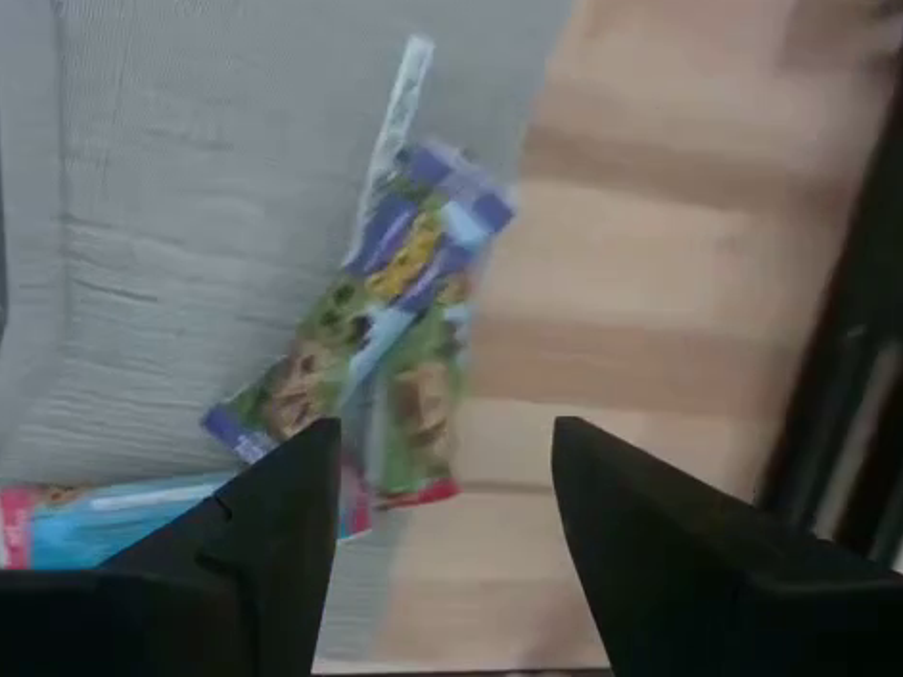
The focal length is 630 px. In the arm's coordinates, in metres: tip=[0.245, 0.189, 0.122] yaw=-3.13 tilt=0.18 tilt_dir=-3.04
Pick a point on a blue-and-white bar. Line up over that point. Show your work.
Blue-and-white bar: pixel (119, 518)
Going straight down, the gripper lands at: (360, 276)
Gap right in the picture ≈ -0.096 m
Gap up in the picture ≈ -0.096 m
Picture right, in the arm's axes = (cos(yaw), sin(yaw)) = (cos(-3.13), sin(-3.13)) = (-1.000, -0.012)
Picture up, in the arm's axes = (-sin(yaw), cos(yaw)) = (0.012, -1.000)
Move = gap right * picture right + gap up * picture up = -0.096 * (-1.000, -0.012) + (-0.096) * (0.012, -1.000) = (0.095, 0.097) m
Goal = tip + move = (0.245, 0.189) + (0.095, 0.097) = (0.340, 0.286) m
Length of the move = sqrt(0.095^2 + 0.097^2) = 0.136 m
Already lined up (within 0.02 m)? 0.136 >= 0.02, so no
